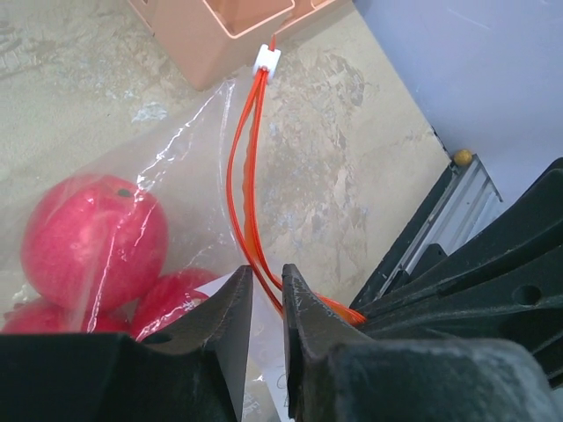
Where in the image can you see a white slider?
[266,60]

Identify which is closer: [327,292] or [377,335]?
[377,335]

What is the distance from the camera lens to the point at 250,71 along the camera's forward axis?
14.59 inches

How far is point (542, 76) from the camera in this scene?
17.17 inches

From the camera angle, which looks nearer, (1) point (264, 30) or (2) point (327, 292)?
(1) point (264, 30)

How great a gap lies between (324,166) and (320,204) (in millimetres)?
46

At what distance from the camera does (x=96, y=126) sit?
11.06 inches

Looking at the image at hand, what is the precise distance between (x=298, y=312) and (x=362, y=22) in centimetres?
50.7

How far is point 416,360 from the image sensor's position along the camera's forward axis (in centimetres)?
3.2

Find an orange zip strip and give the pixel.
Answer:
(251,176)

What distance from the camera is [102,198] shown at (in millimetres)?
203

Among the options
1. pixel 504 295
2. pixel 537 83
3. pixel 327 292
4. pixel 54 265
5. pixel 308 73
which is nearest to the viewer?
pixel 504 295

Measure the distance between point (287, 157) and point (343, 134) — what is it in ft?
0.308

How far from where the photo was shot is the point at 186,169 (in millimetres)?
315

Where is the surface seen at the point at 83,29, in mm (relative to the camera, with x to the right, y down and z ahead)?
(-173, -157, 288)

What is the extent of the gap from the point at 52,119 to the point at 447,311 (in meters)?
0.303

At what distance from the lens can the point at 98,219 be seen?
0.195 m

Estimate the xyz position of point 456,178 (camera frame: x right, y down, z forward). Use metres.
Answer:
(0.271, -0.057, 0.542)

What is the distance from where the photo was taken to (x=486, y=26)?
1.438 ft
